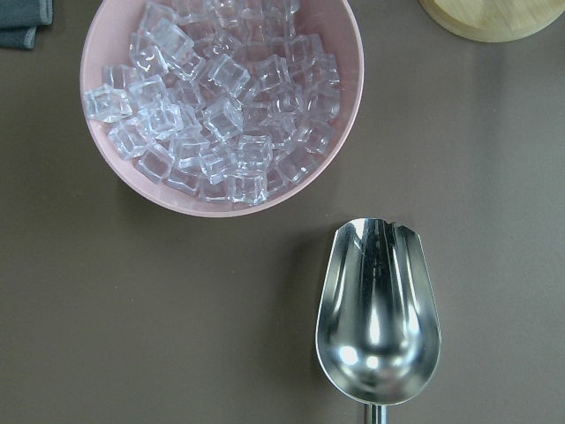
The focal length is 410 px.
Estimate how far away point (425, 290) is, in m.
0.33
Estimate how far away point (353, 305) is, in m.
0.34
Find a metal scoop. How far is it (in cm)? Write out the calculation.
Pixel: (377, 327)
Endpoints: (317, 321), (437, 321)
Span in the image = 437 − 317 = 120 px
Real span ≈ 9.6 cm
Depth = focal length × real span / span in the image = 410 × 9.6 / 120 = 32.8 cm
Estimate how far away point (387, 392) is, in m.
0.32
